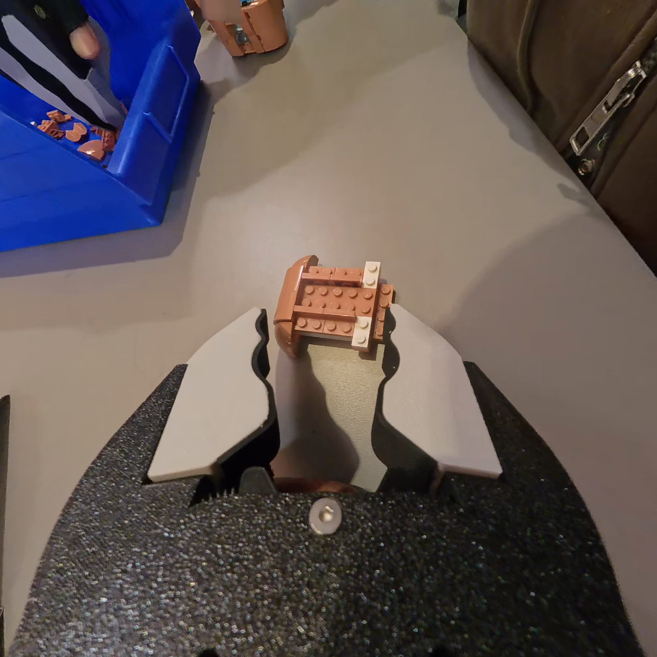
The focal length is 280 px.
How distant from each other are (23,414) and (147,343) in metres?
0.104

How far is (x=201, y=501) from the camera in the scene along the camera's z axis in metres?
0.059

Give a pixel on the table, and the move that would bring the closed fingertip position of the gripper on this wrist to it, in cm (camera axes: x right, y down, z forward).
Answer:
[391,160], offset (4.4, -10.7, 4.7)

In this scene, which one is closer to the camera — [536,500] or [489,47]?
[536,500]

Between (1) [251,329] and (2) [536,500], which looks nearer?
(2) [536,500]

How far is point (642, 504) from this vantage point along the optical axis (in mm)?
105

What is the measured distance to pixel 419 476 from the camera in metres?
0.066

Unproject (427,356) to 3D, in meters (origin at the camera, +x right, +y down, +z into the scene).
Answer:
(0.034, 0.010, 0.094)

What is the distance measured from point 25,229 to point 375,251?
0.290m

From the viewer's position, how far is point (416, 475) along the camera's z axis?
0.067m

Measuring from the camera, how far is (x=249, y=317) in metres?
0.116

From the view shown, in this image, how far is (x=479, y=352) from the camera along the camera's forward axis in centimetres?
13.7

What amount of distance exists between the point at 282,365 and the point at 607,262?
0.175m

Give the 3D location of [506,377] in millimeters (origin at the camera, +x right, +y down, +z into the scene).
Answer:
(85, 23, 131)

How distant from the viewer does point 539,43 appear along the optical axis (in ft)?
0.483

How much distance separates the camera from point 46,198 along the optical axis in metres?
0.192

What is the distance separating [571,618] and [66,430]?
0.829 ft

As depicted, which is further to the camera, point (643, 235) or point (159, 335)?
point (159, 335)
